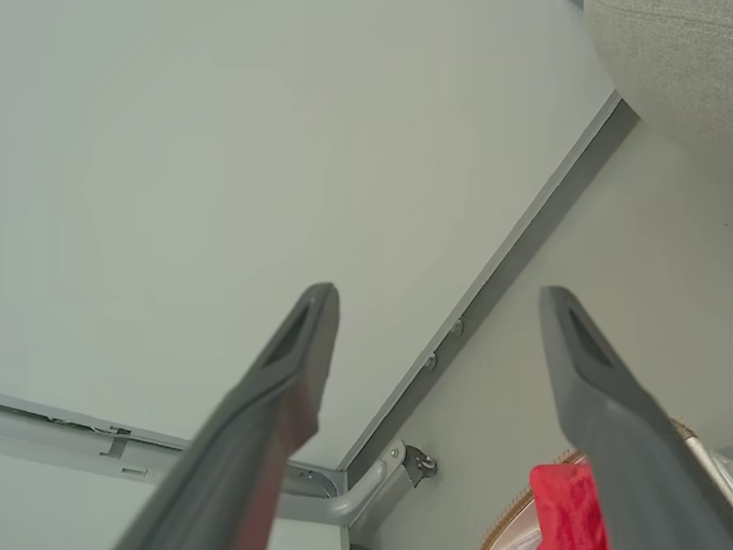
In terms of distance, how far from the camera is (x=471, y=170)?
2.547ft

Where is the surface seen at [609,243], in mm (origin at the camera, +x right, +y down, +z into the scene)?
(370, -51, 730)

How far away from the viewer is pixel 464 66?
2.292ft

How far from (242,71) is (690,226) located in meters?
0.620

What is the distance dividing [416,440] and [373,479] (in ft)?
0.410

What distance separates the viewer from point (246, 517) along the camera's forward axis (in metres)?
0.070

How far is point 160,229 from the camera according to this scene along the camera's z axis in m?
0.792

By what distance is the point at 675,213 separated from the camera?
635 millimetres

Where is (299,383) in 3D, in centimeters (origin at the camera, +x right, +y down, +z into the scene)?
(-1.2, 1.9, 8.9)

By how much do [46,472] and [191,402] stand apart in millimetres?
245

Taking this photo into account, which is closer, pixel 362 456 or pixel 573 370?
pixel 573 370

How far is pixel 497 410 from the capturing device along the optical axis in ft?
2.691

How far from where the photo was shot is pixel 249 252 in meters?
0.823

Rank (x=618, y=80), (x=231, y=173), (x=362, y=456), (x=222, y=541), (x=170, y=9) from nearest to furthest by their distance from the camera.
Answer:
(x=222, y=541) → (x=618, y=80) → (x=170, y=9) → (x=231, y=173) → (x=362, y=456)

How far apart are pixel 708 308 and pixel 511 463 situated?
0.370 m

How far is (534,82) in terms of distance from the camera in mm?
716

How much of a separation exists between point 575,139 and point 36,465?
3.320 feet

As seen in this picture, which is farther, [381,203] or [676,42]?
[381,203]

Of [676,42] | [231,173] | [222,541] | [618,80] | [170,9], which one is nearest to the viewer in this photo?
[222,541]

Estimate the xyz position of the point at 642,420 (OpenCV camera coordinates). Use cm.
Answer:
(4.1, 2.1, 6.9)

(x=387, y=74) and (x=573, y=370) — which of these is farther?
(x=387, y=74)

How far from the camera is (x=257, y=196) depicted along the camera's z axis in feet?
2.549

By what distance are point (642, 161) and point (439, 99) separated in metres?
0.324
